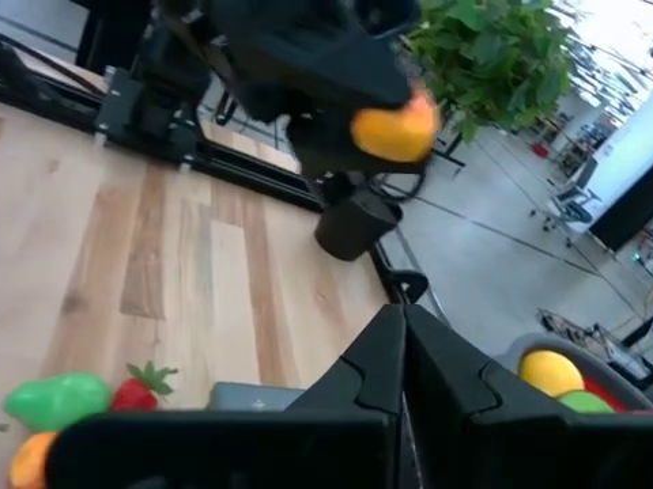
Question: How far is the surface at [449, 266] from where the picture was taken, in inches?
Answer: about 121.0 in

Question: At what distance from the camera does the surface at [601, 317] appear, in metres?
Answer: about 3.901 m

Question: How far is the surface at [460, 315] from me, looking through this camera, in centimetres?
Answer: about 261.8 cm

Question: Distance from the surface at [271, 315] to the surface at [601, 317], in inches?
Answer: about 170.6 in

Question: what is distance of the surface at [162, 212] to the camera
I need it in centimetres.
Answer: about 54.8 cm

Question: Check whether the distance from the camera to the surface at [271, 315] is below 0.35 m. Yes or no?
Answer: no

